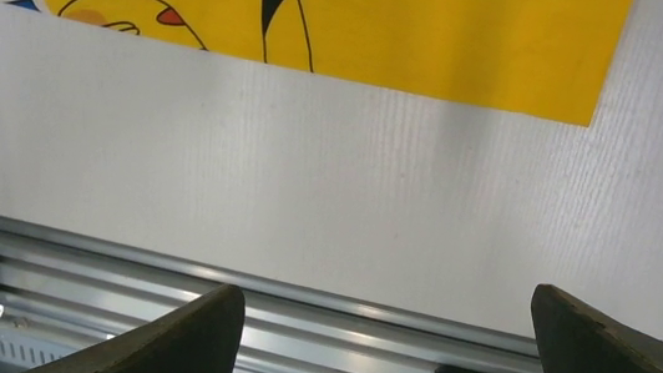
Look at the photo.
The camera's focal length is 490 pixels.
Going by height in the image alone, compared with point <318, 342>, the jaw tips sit higher.
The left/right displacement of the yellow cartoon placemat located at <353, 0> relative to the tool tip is 0.024 m left.
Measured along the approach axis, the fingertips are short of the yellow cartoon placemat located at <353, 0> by 0.220 m.
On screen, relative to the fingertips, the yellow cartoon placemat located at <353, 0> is higher.
